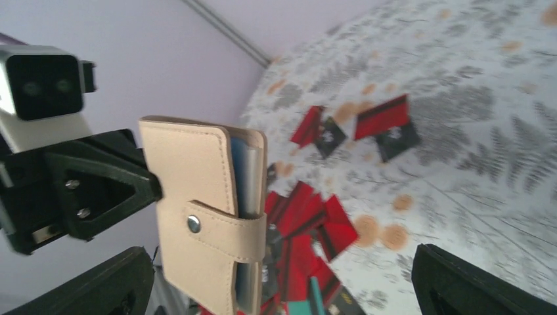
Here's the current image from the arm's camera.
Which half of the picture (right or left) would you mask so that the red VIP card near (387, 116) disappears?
right
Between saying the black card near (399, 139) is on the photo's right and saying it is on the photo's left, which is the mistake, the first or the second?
the second
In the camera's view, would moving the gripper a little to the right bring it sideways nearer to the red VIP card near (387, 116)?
yes
